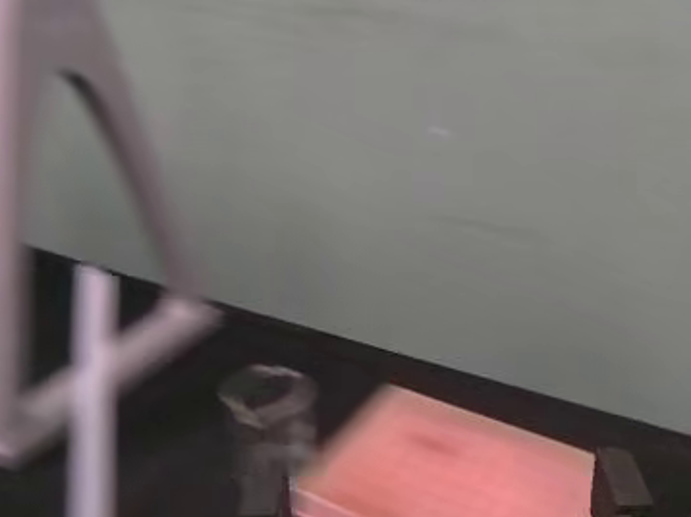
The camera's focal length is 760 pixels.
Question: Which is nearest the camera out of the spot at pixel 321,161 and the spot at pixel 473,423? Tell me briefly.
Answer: The nearer one is the spot at pixel 473,423.

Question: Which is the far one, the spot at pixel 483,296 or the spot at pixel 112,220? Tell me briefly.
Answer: That would be the spot at pixel 112,220.

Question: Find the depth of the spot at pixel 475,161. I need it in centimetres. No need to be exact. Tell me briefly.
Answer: About 70cm from the camera.

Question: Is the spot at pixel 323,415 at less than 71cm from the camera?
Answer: Yes.

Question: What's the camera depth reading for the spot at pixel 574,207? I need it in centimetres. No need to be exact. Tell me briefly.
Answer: The depth is 67cm.

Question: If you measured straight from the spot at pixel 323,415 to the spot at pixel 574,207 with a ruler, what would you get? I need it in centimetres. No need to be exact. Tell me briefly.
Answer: ~34cm

